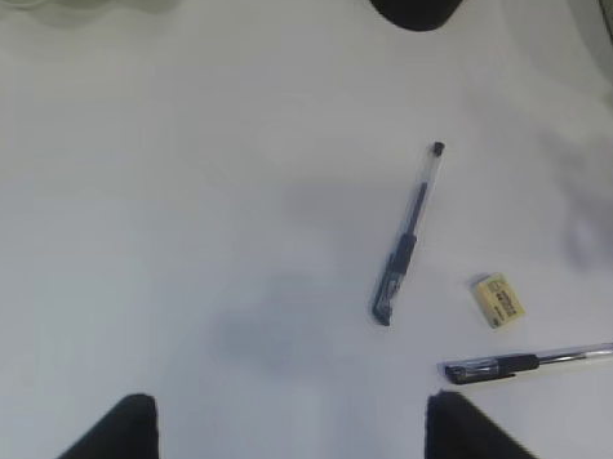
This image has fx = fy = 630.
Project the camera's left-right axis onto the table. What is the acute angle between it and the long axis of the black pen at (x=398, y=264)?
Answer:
approximately 68 deg
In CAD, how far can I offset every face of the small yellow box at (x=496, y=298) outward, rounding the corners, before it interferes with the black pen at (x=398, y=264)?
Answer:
approximately 48 mm
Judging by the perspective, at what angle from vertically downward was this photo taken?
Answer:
approximately 30 deg
